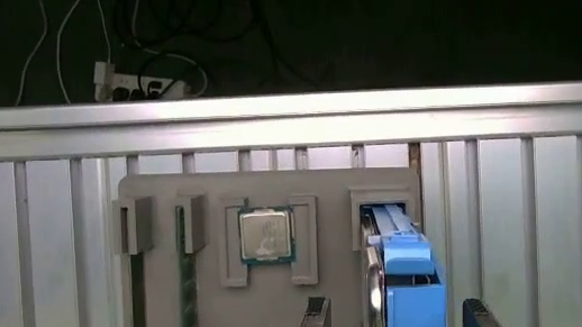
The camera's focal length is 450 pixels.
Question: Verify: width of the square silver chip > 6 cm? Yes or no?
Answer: no

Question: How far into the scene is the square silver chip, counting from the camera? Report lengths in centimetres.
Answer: 29.3 cm

